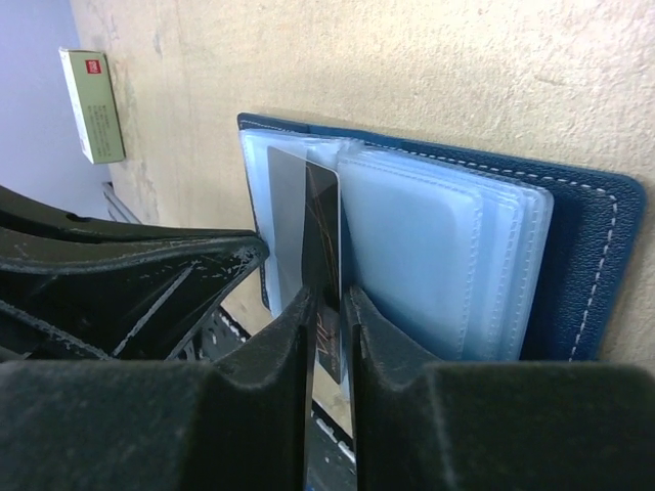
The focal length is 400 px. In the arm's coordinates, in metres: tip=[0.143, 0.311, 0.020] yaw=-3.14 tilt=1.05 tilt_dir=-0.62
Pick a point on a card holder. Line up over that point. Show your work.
Card holder: pixel (599, 205)
Spot straight below the gripper: (331, 293)
Error right in the image: about 0.079 m
Error up in the image: about 0.049 m
Image right, in the arm's axes = (cos(yaw), sin(yaw)) = (cos(-3.14), sin(-3.14)) = (-1.000, -0.002)
Image up, in the arm's axes = (-sin(yaw), cos(yaw)) = (0.002, -1.000)
Move = error right * image right + error up * image up = 0.079 * (-1.000, -0.002) + 0.049 * (0.002, -1.000) = (-0.079, -0.049) m
Goal = tip + move = (0.143, 0.311) + (-0.079, -0.049) = (0.064, 0.262) m
Length of the move = sqrt((-0.079)^2 + (-0.049)^2) = 0.093 m
Lined up before the move (within 0.02 m)? 0.093 >= 0.02, so no
